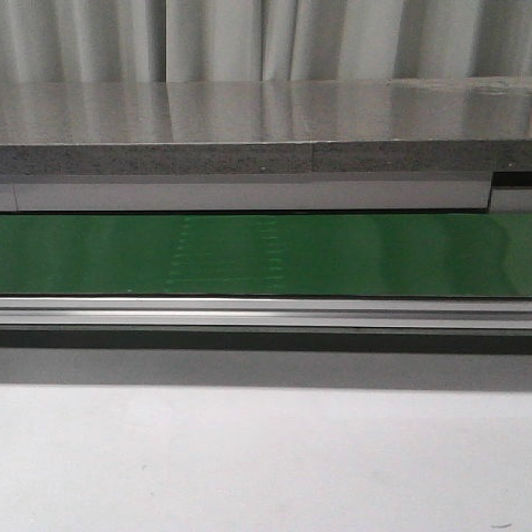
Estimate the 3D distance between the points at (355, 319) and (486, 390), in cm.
10.2
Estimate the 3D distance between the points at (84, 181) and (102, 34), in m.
0.70
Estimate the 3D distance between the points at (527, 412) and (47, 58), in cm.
124.6
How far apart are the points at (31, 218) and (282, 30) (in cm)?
88.3
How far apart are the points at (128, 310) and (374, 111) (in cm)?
104.5
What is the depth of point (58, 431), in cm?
34.0
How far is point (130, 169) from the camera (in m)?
0.67
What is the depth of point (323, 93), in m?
1.27
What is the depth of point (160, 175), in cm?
68.2
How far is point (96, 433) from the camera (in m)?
0.34
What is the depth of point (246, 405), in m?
0.36
